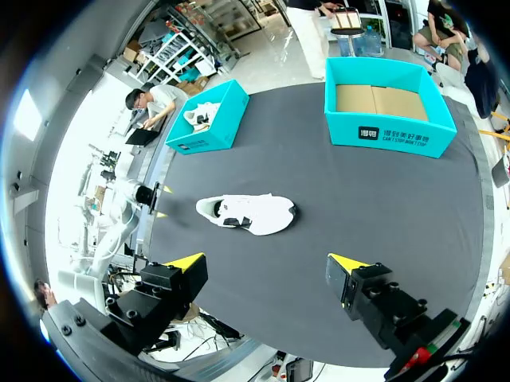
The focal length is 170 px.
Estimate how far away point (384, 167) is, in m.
0.377
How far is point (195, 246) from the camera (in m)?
0.601
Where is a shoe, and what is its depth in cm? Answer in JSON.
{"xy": [249, 213], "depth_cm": 48.2}
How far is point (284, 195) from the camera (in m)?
0.493
